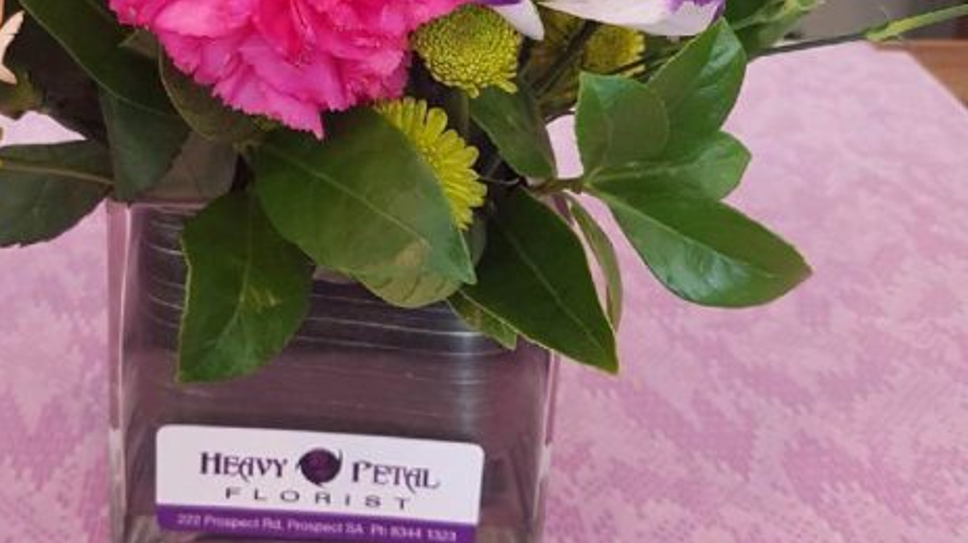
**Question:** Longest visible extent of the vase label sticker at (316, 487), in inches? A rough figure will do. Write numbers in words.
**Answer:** Three inches.

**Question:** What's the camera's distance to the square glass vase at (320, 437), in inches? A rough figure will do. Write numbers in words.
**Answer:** Twenty inches.

